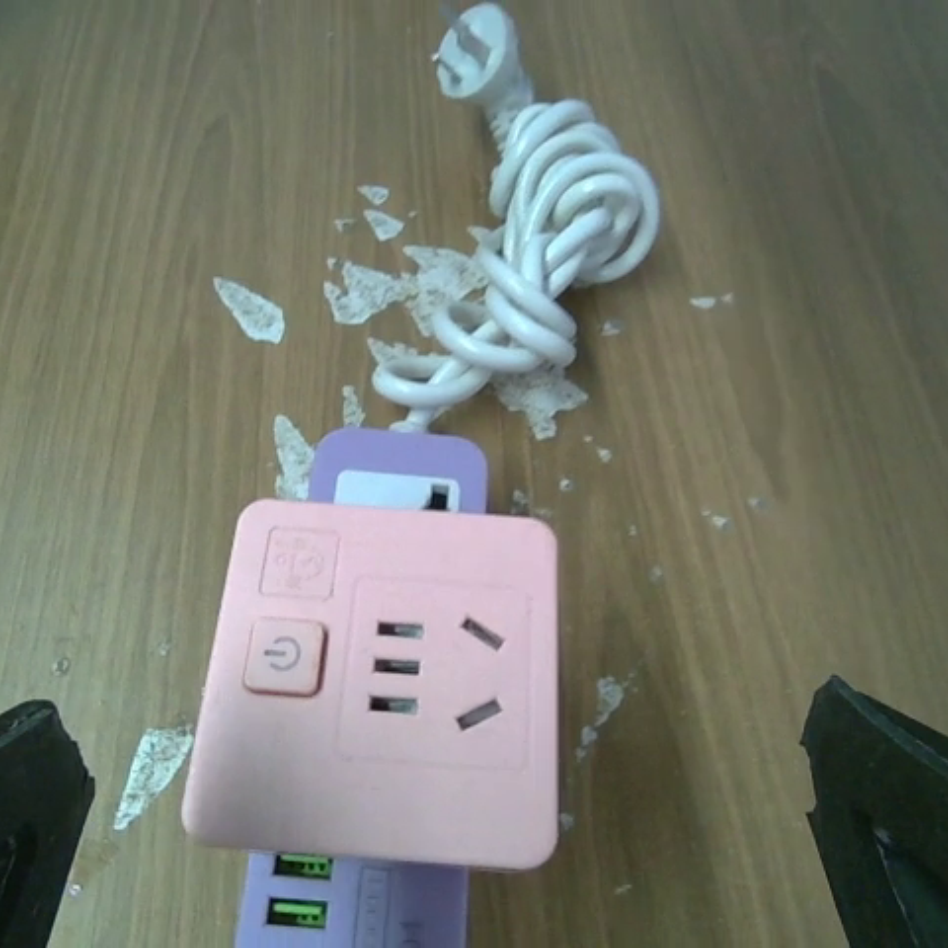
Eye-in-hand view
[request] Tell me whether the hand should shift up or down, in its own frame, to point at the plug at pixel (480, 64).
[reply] It's up in the gripper's frame.
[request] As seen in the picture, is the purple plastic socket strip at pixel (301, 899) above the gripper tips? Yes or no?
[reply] No.
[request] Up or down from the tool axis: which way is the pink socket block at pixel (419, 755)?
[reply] Shift down.
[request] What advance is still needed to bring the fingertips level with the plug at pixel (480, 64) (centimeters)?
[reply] That'd be 25.0cm.
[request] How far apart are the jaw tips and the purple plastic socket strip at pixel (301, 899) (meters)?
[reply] 0.096m from the fingertips.
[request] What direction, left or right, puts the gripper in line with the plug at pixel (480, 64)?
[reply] Right!
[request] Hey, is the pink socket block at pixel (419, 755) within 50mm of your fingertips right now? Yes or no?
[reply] Yes.
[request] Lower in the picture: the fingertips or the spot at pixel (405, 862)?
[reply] In the picture, the spot at pixel (405, 862) appears lower than the fingertips.
